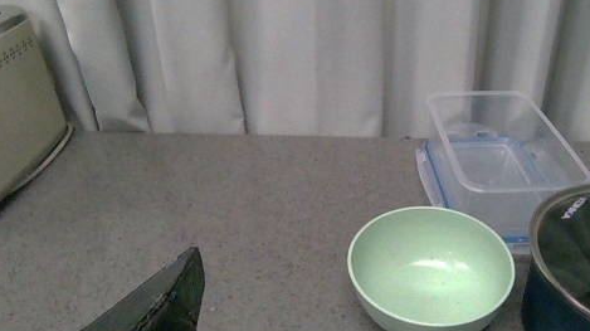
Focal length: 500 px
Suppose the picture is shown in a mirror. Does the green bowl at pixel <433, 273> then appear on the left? yes
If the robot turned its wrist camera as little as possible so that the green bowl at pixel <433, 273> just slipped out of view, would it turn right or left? left
